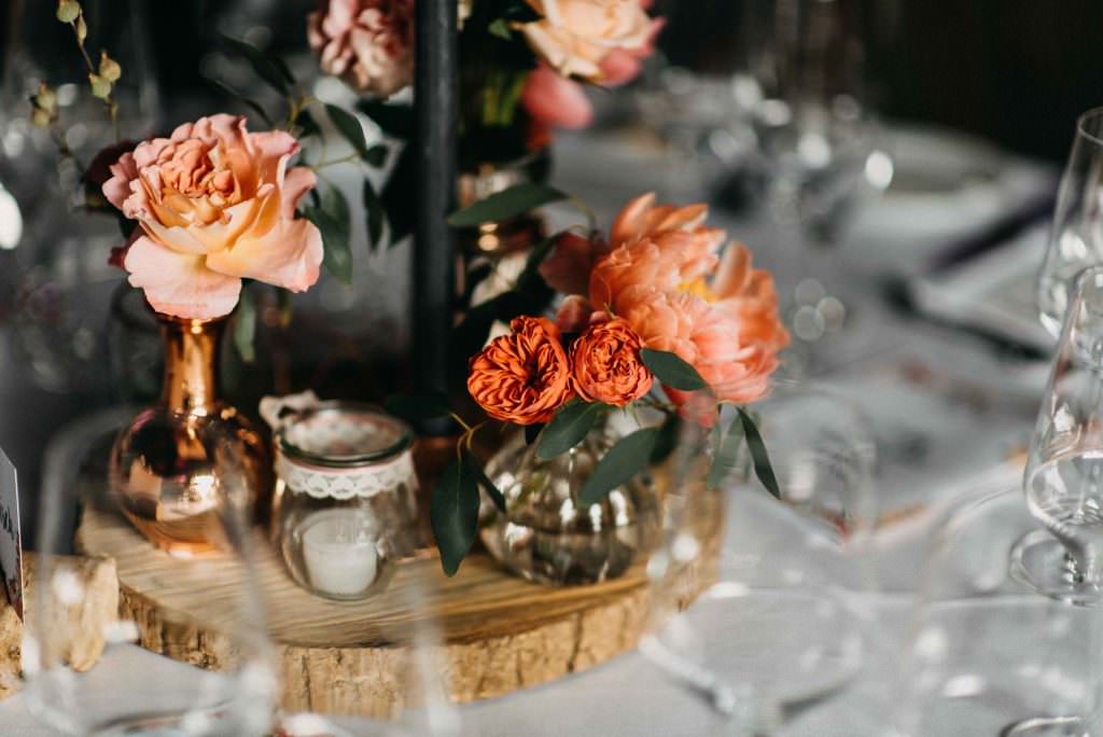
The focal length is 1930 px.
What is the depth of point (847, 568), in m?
0.834
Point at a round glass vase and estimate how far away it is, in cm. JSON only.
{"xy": [181, 450], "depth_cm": 84.1}
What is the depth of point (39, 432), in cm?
109.5
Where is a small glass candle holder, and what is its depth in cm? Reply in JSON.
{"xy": [341, 495], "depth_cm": 87.3}
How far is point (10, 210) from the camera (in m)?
1.131
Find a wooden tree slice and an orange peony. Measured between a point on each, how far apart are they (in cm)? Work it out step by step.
Wooden tree slice: at (380, 626), depth ~ 83.9 cm
Orange peony: at (689, 300), depth ~ 85.3 cm
Gap across the image ~ 19.7 cm
Depth gap = 85.3 - 83.9 = 1.4 cm
Total distance = sqrt(gap across the image**2 + depth gap**2) = sqrt(19.7**2 + 1.4**2) = 19.7 cm
